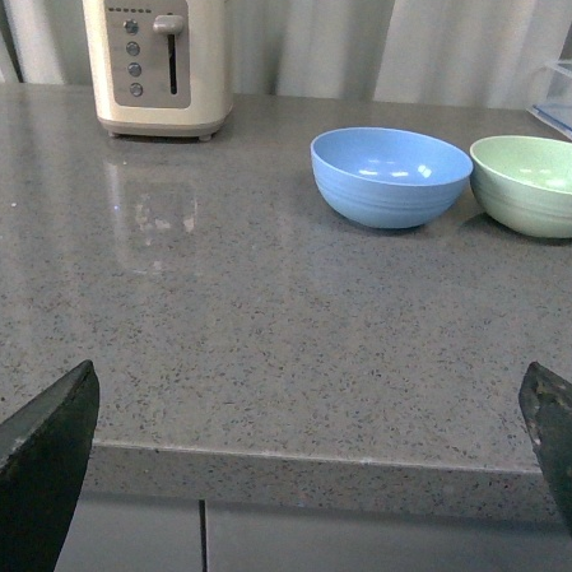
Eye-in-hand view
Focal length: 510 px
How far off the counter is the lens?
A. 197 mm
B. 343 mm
A. 197 mm
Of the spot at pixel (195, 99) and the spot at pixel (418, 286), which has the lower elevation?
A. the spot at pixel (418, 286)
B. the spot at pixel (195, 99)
A. the spot at pixel (418, 286)
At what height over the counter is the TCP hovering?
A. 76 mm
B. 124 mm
B. 124 mm
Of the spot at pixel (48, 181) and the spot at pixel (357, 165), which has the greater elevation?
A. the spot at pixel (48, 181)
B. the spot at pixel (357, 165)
B. the spot at pixel (357, 165)
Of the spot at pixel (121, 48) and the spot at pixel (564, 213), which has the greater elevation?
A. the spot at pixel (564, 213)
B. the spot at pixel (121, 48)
B. the spot at pixel (121, 48)
